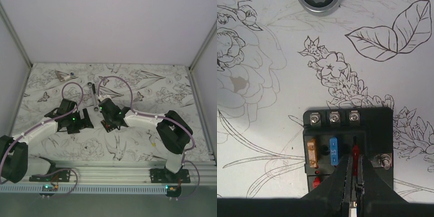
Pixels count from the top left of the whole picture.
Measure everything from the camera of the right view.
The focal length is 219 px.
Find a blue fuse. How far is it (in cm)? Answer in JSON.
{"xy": [334, 151], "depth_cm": 15.8}
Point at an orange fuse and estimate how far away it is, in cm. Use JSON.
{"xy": [312, 153], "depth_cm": 16.2}
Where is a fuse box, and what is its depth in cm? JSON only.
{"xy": [375, 125], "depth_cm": 17.1}
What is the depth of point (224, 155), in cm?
18.0
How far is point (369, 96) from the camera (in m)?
0.173
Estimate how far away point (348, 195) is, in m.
0.084
